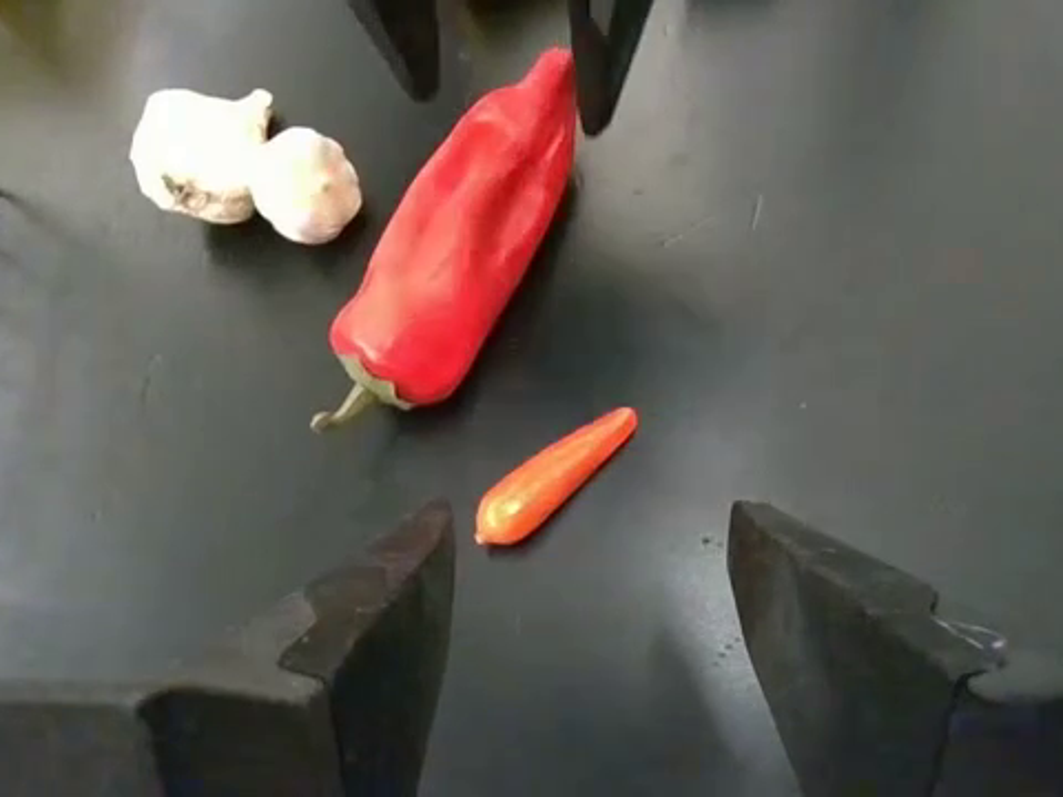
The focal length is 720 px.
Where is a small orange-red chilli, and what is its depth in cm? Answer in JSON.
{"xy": [556, 477], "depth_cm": 19.7}
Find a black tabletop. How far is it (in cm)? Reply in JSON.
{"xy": [966, 266], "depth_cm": 21.5}
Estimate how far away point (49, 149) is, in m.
0.29
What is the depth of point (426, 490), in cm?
21.3
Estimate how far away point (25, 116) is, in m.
0.30
